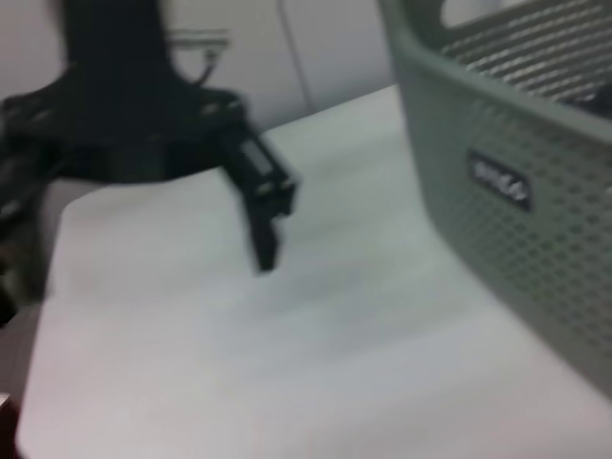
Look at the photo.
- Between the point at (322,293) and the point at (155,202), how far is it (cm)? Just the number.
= 28.9
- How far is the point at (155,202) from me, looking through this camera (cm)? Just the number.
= 63.8
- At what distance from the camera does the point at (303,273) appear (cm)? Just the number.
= 45.2
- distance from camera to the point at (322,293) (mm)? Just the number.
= 426
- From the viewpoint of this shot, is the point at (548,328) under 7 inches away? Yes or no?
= No.
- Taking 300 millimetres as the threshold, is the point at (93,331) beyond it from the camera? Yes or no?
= Yes.
